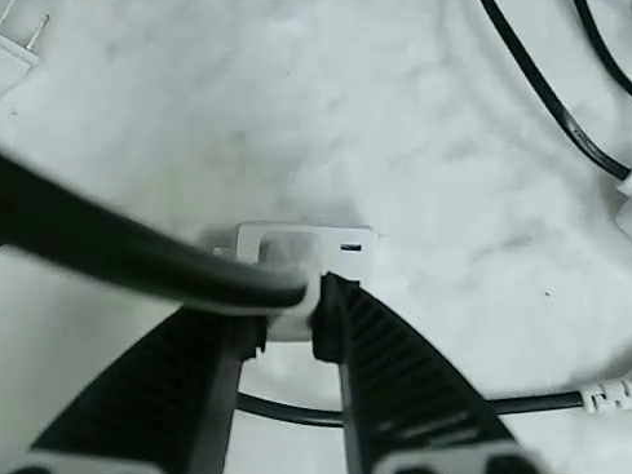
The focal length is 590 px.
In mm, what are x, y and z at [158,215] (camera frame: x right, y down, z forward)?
(-59, -8, 217)

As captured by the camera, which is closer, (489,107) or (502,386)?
(502,386)

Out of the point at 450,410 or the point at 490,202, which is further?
the point at 490,202

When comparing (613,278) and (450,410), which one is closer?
(450,410)

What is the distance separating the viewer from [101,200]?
21.7cm

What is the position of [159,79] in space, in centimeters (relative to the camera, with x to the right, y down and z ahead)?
(-6.3, -6.4, 23.3)

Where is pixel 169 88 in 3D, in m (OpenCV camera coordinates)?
(-0.059, -0.060, 0.233)

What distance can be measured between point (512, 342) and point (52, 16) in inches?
8.76

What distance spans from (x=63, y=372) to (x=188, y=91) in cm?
11.5

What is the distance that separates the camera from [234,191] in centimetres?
22.1

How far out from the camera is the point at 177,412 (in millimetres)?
90

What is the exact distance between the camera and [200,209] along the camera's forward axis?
8.59 inches

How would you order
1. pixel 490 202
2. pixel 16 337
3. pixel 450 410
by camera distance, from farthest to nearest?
1. pixel 490 202
2. pixel 16 337
3. pixel 450 410

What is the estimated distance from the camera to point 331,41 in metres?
0.24

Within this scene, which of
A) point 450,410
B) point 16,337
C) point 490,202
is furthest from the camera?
point 490,202

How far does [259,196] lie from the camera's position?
0.726ft

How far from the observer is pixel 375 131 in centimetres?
23.2

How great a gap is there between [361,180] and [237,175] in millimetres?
48

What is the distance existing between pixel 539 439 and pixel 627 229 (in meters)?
0.08

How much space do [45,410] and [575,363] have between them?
0.18 meters

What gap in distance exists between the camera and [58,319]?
203 millimetres

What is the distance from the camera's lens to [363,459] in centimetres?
8.3

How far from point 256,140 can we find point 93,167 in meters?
0.06
